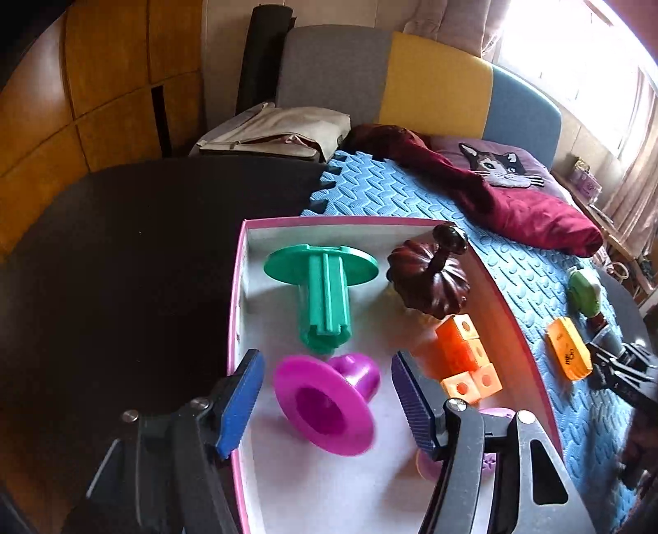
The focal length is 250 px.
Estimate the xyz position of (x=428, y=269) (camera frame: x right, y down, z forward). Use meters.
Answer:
(0.066, -0.011, 0.156)

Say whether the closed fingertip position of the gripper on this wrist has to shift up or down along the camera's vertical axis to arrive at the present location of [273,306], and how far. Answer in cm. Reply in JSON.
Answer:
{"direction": "up", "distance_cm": 2.2}

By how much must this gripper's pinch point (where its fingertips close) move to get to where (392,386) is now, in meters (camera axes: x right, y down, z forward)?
(0.040, 0.026, 0.013)

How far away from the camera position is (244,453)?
10.5cm

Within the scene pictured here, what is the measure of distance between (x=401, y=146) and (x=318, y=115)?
0.993 feet

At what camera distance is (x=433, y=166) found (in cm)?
32.2

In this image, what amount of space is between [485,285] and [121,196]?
0.506 metres

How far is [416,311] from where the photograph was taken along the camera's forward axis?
0.589ft

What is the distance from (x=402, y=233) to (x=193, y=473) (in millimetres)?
216

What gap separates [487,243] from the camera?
254 millimetres

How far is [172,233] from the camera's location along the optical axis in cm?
23.9

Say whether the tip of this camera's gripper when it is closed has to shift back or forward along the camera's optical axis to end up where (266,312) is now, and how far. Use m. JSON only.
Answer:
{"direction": "forward", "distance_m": 0.036}

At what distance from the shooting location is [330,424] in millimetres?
104

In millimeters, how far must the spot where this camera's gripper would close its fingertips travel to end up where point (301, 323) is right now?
23

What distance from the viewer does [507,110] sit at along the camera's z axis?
562mm

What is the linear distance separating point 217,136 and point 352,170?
391mm

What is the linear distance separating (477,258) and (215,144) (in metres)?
0.532

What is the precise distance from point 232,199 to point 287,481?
0.291 m

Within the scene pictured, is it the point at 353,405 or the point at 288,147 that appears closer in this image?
the point at 353,405

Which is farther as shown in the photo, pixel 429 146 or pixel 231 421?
pixel 429 146

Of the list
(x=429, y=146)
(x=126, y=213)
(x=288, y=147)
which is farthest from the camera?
(x=429, y=146)

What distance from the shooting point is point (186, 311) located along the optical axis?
18.0cm

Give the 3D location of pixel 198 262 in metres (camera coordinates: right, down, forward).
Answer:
(-0.119, -0.023, 0.214)

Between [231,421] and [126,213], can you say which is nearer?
[231,421]

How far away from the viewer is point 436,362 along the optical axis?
155 millimetres

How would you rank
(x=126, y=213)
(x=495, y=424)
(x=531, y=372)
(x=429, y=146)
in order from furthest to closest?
1. (x=429, y=146)
2. (x=126, y=213)
3. (x=531, y=372)
4. (x=495, y=424)

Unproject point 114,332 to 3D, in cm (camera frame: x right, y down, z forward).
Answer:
(-18.3, 4.0, 15.8)
